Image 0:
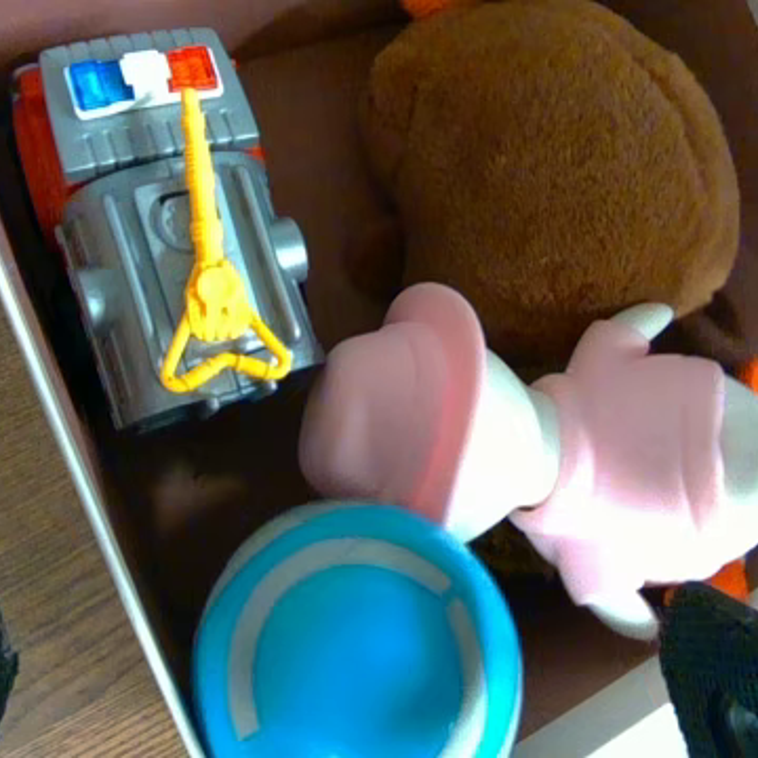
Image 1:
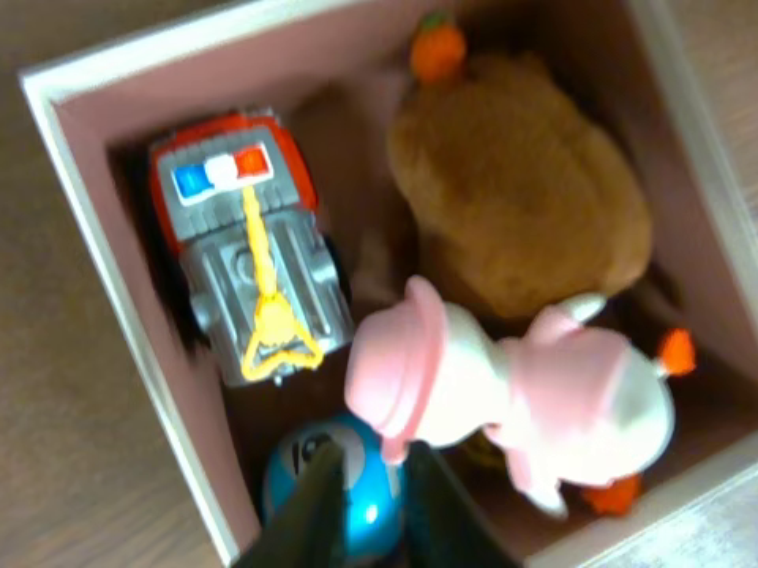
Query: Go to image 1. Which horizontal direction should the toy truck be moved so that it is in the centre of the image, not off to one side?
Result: right
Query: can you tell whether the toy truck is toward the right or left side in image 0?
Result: left
